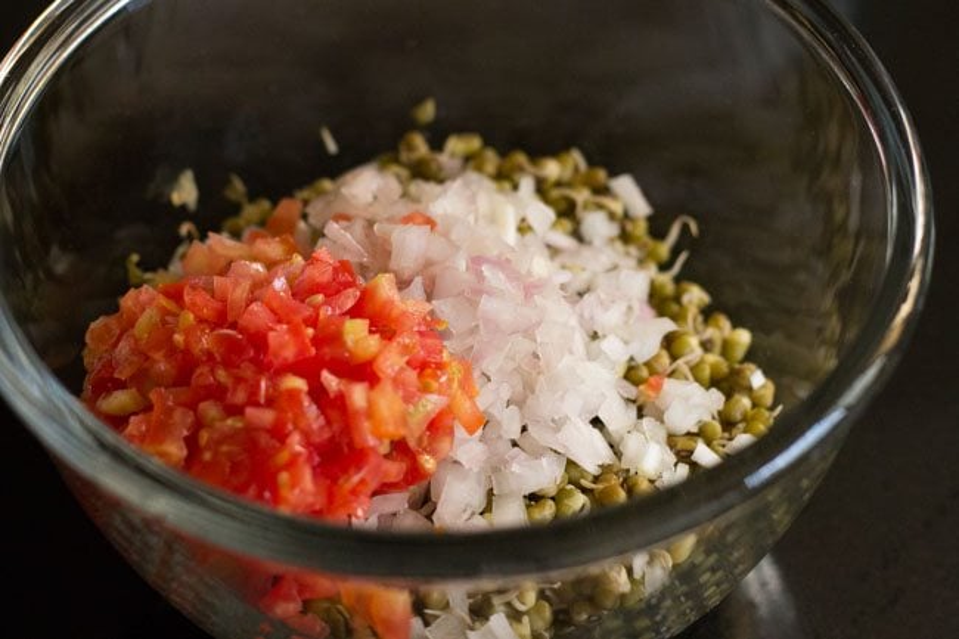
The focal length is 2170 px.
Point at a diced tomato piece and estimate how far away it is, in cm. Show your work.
Pixel: (387, 412)
Edge pixels: (381, 381), (391, 440)
Size in pixels = √((391 - 381)² + (440 - 381)²) = 60 px
Real size ≈ 1.1 cm
Depth = focal length · real size / size in pixels = 2170 · 1.1 / 60 = 39.8 cm
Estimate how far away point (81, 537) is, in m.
0.460
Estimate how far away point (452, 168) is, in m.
0.517
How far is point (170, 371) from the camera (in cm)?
41.6
